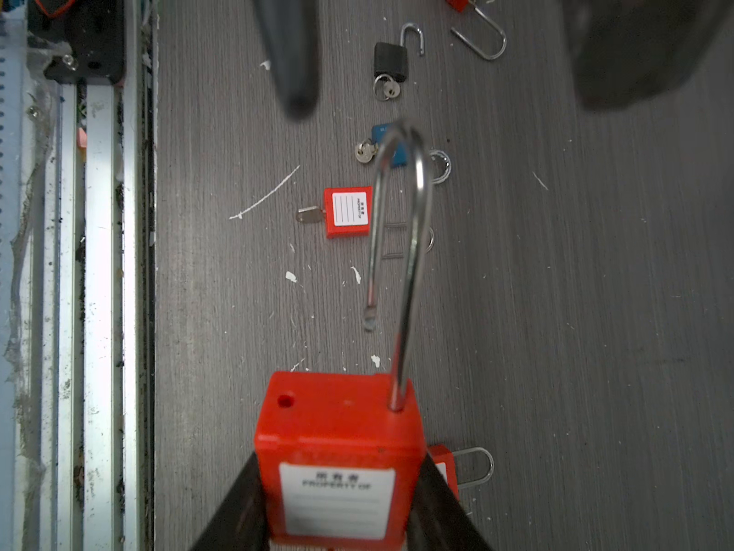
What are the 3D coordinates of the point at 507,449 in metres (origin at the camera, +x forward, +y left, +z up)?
(0.305, -0.131, -0.155)

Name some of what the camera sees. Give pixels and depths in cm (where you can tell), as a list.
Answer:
- metal rail (103, 239): 24.3 cm
- red long-shackle padlock (341, 419): 7.3 cm
- blue padlock (393, 148)
- black padlock (390, 60): 30.1 cm

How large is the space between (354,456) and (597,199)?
0.389 meters

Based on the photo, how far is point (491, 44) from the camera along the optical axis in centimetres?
34.1

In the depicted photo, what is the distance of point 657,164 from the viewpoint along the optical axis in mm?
371

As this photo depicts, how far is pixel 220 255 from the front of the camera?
26.4 cm

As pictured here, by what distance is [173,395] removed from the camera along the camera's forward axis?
246 mm

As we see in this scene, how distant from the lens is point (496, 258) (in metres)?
0.320

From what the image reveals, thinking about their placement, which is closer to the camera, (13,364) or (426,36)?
(13,364)

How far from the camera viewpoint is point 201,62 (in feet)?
0.902

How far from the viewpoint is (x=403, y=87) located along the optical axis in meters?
0.315

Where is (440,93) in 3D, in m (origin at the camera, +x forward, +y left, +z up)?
(0.323, -0.072, 0.173)

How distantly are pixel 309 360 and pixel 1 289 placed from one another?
253mm

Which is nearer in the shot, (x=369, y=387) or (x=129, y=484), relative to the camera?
(x=369, y=387)

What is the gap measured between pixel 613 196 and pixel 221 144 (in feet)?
1.327

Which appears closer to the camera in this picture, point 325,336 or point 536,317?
point 325,336

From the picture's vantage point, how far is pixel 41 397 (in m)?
0.221

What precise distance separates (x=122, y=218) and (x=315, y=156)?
17.8 cm
